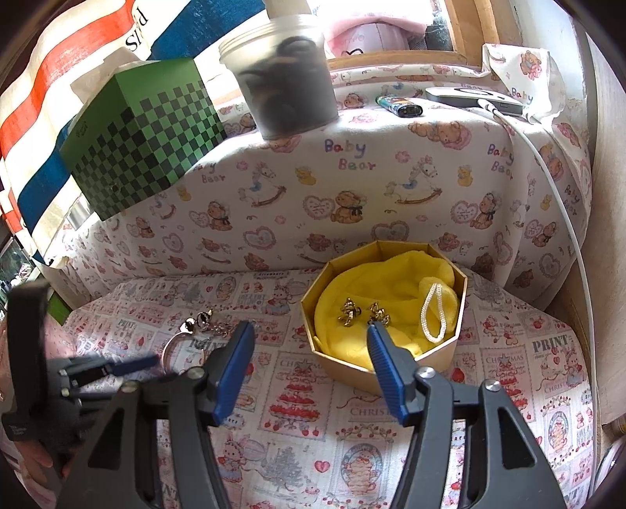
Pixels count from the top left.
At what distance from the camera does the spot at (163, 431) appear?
6.0 inches.
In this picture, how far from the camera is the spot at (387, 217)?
8.0 inches.
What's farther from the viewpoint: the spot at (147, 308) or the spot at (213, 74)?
The spot at (147, 308).
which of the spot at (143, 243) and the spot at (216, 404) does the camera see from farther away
The spot at (143, 243).
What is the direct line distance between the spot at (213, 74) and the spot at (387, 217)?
10.3 inches.
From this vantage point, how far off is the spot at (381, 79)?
7.7 inches.
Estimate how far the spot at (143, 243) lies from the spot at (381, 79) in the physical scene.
14.6 inches.
